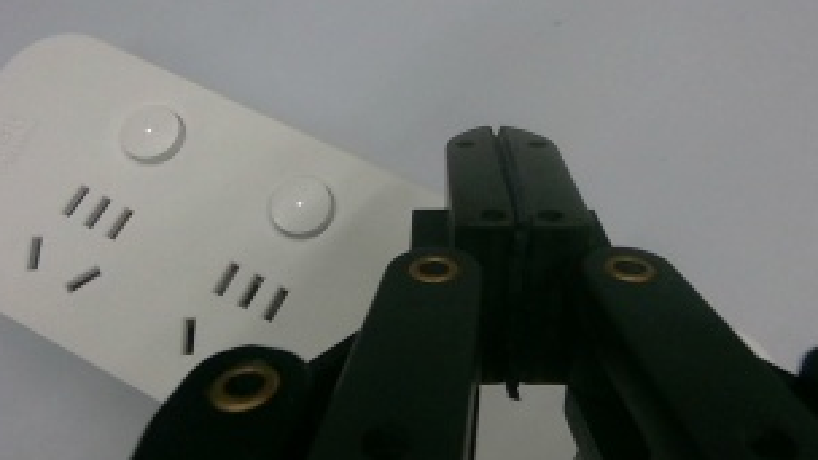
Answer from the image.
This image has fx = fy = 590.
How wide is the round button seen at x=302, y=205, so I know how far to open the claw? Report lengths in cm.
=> I'd put it at 1.5 centimeters.
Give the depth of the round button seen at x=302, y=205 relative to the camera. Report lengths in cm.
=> 13.7 centimeters.
